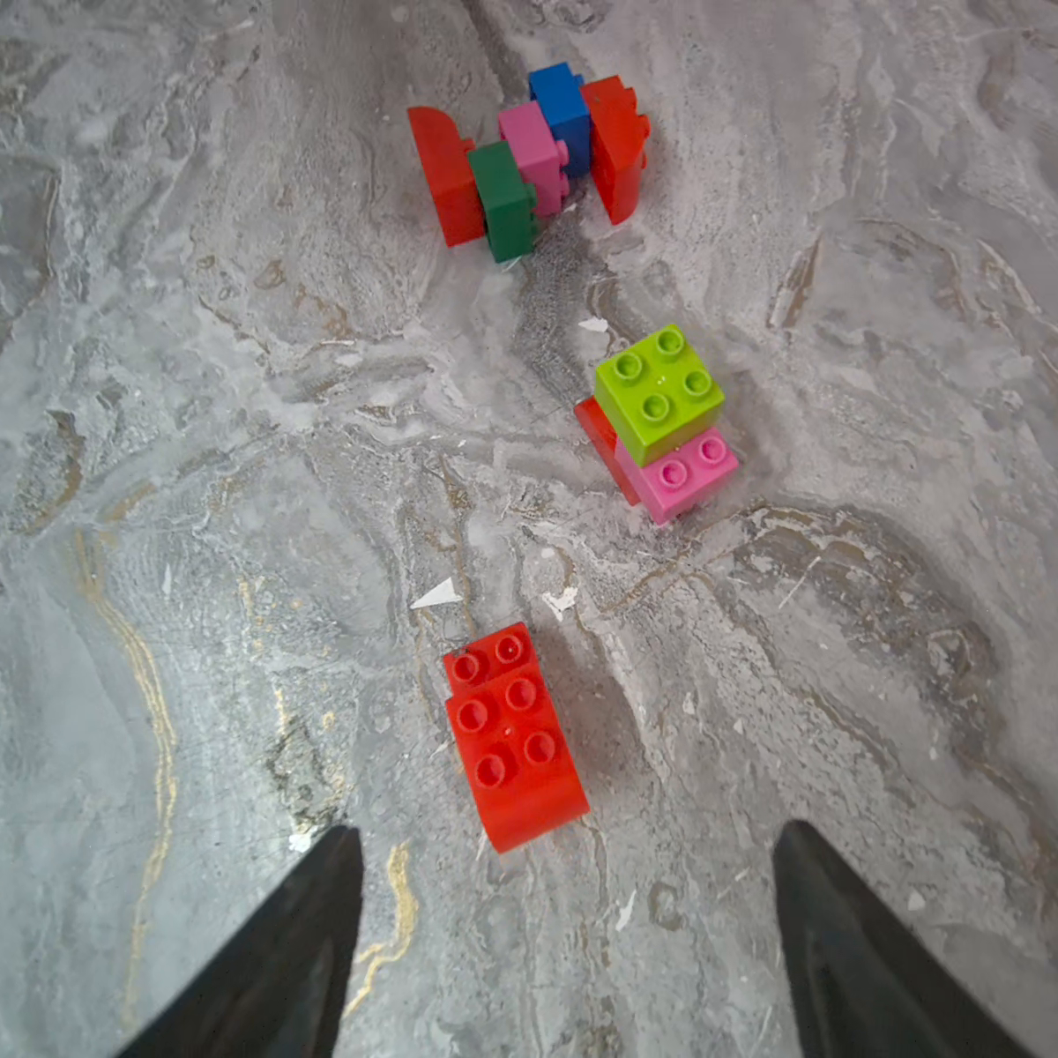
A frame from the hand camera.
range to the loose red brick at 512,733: 7.3 inches
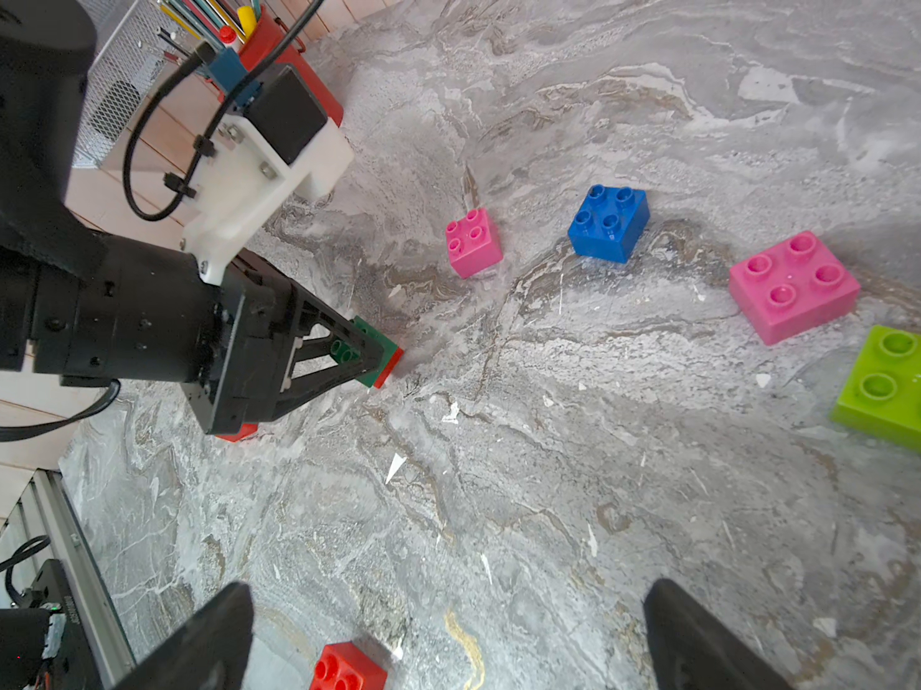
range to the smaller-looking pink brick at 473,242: 11.0 inches
